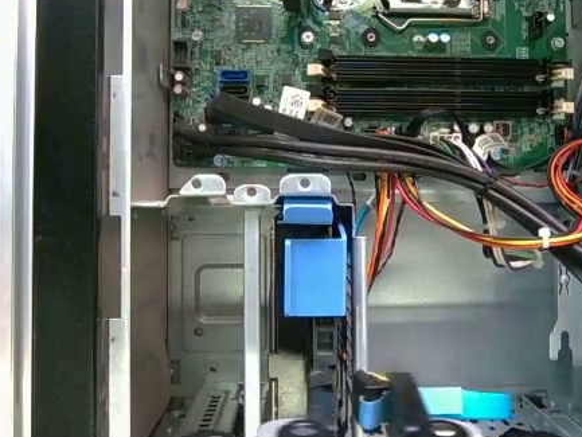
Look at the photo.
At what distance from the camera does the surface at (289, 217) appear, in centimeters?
Around 17.8 cm.

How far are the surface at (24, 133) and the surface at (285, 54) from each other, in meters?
Around 0.170 m.

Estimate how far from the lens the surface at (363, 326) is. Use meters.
Around 0.192 m.

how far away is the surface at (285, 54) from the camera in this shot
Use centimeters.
Around 31.8 cm.

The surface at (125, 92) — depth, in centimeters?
Around 17.1 cm.

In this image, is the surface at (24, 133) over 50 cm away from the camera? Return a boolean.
False

